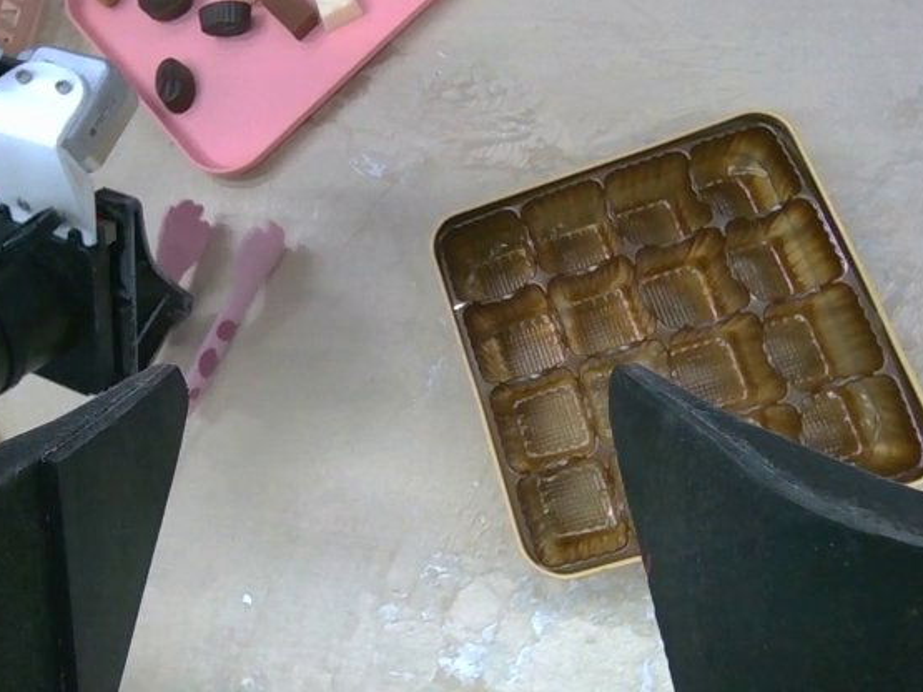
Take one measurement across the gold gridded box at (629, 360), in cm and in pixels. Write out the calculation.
True size ≈ 17.9 cm
Endpoints: (481, 407), (868, 286)
Size in pixels = sqrt((868 - 481)^2 + (407 - 286)^2) = 405 px
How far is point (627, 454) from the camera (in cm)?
13.8
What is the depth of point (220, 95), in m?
0.474
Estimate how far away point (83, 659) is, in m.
0.102
